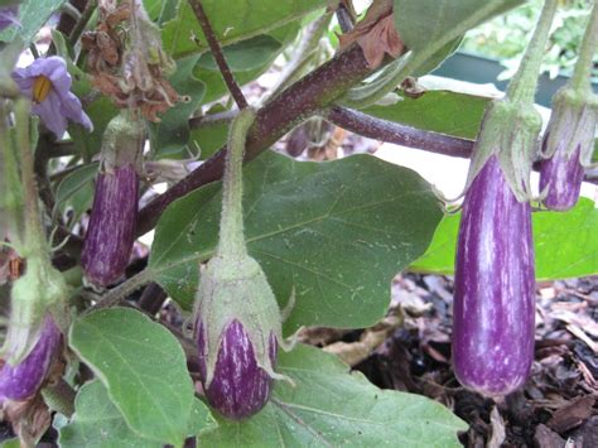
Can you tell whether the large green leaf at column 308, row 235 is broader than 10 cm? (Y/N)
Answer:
N
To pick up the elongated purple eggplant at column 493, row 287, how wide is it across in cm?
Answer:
2.9 cm
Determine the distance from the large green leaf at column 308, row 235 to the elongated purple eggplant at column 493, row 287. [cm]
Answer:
12.4 cm
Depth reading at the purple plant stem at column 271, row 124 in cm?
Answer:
53.5 cm
